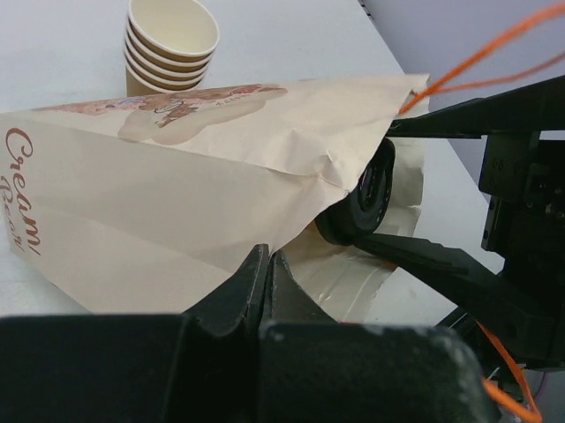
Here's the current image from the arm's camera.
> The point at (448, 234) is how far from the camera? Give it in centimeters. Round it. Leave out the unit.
62
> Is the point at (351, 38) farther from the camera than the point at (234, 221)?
Yes.
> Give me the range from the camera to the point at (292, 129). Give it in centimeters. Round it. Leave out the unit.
16
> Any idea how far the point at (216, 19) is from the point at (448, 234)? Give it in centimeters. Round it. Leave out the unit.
55
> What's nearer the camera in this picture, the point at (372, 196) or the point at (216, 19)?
point at (372, 196)
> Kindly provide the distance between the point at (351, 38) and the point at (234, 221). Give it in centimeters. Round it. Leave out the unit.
71
